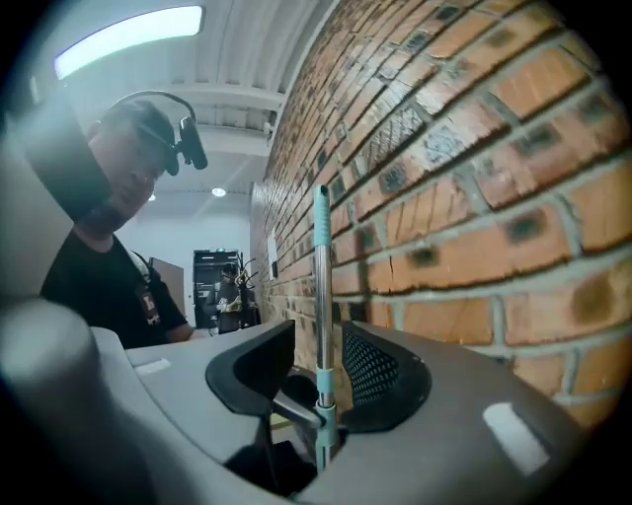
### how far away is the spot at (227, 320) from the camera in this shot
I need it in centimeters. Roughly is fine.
138cm.

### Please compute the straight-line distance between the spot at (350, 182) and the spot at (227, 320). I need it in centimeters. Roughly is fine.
177cm.

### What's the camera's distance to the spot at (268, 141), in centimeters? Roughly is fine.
127cm.

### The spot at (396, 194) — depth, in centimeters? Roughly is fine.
17cm.

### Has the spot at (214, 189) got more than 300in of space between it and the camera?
Nope.

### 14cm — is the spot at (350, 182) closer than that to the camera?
Nope.

